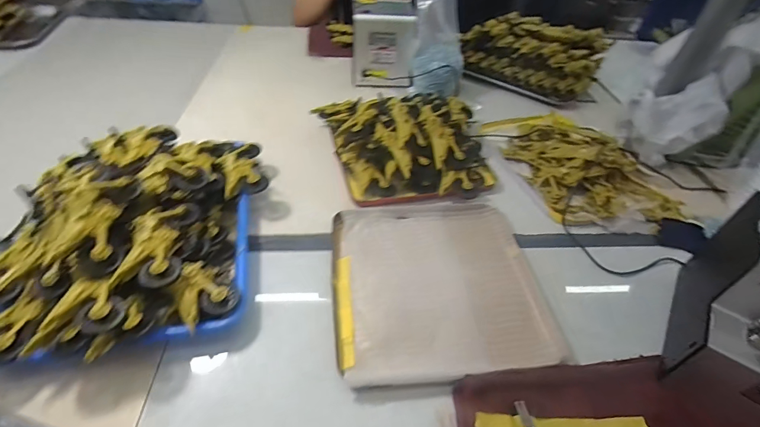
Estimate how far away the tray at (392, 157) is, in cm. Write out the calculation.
Opposite edges: (311, 111), (495, 183)
True span ≈ 32.2 cm
Span in pixels = √((495 - 311)² + (183 - 111)²) = 198 px
Focal length ≈ 370 px
Distance = focal length · true span / span in pixels = 370 · 32.2 / 198 = 60.2 cm
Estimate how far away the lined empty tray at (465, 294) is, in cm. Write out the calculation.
Opposite edges: (335, 350), (569, 350)
True span ≈ 28.8 cm
Span in pixels = 569 - 335 = 234 px
Distance = focal length · true span / span in pixels = 370 · 28.8 / 234 = 45.5 cm
